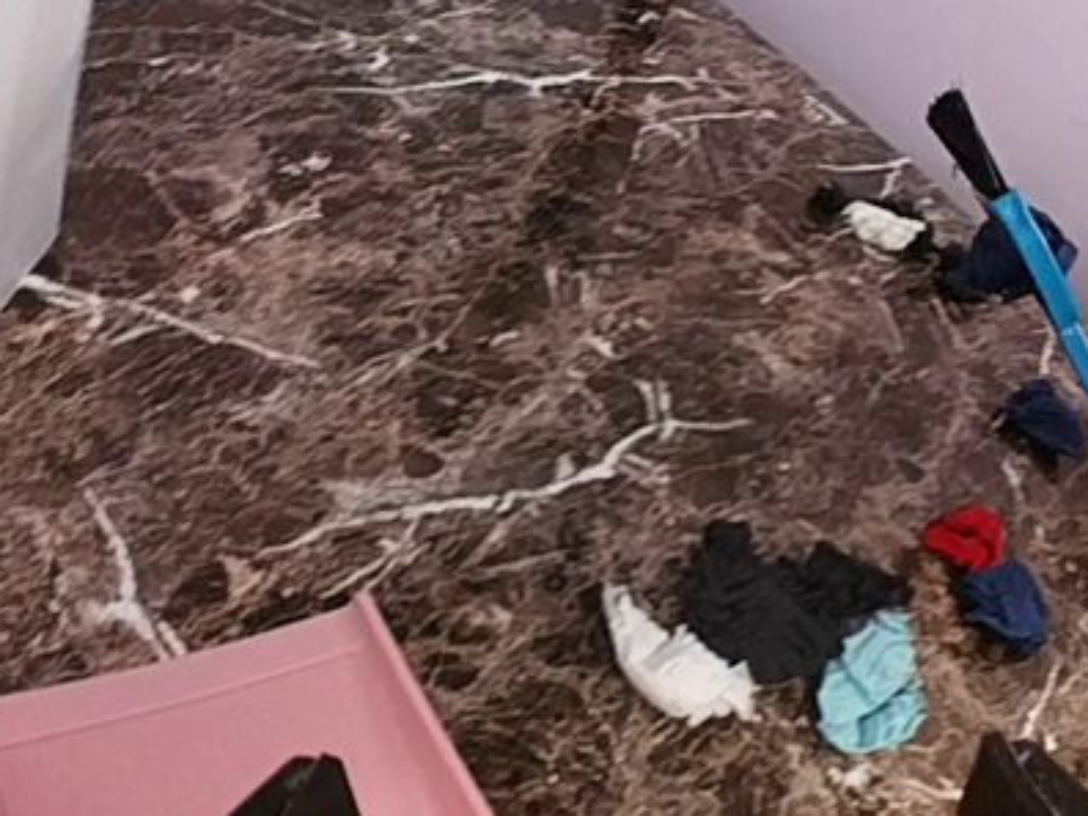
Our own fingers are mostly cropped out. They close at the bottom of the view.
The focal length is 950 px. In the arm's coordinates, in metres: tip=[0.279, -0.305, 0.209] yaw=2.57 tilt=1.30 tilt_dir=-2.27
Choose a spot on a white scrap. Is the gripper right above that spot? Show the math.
White scrap: at (674, 671)
Going straight down, the gripper lands: below the image
Error right in the image ≈ 0.085 m
Error up in the image ≈ 0.113 m
Image right, in the arm's axes = (cos(yaw), sin(yaw)) = (cos(2.57), sin(2.57)) = (-0.841, 0.541)
Image up, in the arm's axes = (-sin(yaw), cos(yaw)) = (-0.541, -0.841)
Move = error right · image right + error up · image up = 0.085 · (-0.841, 0.541) + 0.113 · (-0.541, -0.841) = (-0.133, -0.049) m
New position = tip + move = (0.279, -0.305) + (-0.133, -0.049) = (0.146, -0.354) m
Distance to move = √((-0.133)² + (-0.049)²) = 0.142 m
Lined up (within 0.02 m)? 0.142 ≥ 0.02, so no
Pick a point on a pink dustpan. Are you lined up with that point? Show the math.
Pink dustpan: at (94, 781)
Going straight down, the gripper lands: below the image
Error right in the image ≈ -0.088 m
Error up in the image ≈ 0.039 m
Image right, in the arm's axes = (cos(yaw), sin(yaw)) = (cos(2.57), sin(2.57)) = (-0.841, 0.541)
Image up, in the arm's axes = (-sin(yaw), cos(yaw)) = (-0.541, -0.841)
Move = error right · image right + error up · image up = -0.088 · (-0.841, 0.541) + 0.039 · (-0.541, -0.841) = (0.053, -0.080) m
New position = tip + move = (0.279, -0.305) + (0.053, -0.080) = (0.332, -0.385) m
Distance to move = √(0.053² + (-0.080)²) = 0.096 m
Lined up (within 0.02 m)? 0.096 ≥ 0.02, so no
